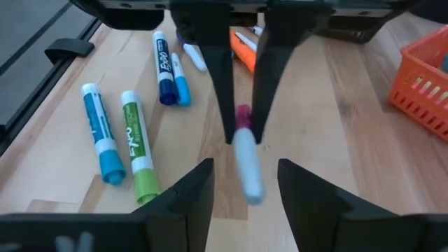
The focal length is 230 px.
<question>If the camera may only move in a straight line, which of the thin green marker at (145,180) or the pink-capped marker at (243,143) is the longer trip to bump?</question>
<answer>The thin green marker.</answer>
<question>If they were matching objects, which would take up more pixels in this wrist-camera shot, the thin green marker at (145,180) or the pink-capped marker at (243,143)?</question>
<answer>The pink-capped marker.</answer>
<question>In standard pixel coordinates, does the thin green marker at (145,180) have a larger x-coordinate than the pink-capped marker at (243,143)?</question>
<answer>No.</answer>
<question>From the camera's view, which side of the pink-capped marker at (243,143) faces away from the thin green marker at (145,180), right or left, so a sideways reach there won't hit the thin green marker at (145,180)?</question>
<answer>Right.</answer>
